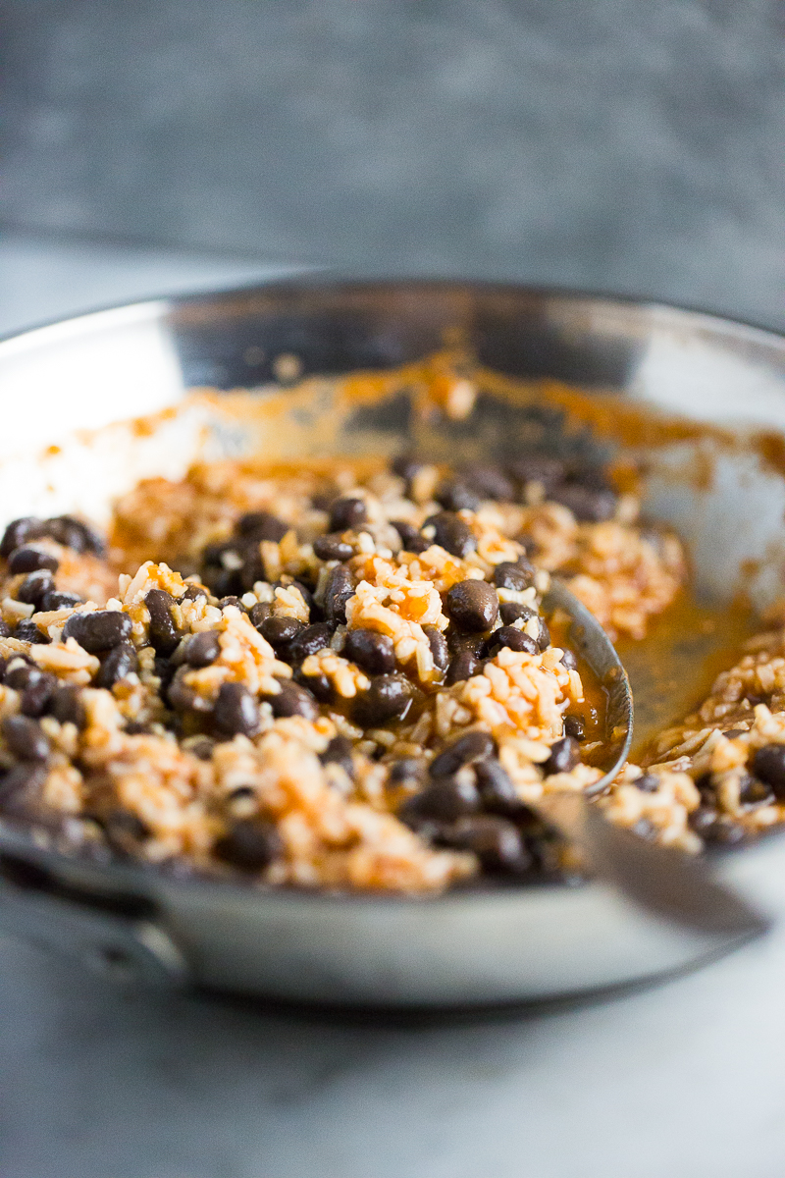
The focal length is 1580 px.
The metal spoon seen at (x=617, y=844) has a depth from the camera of 323 mm.
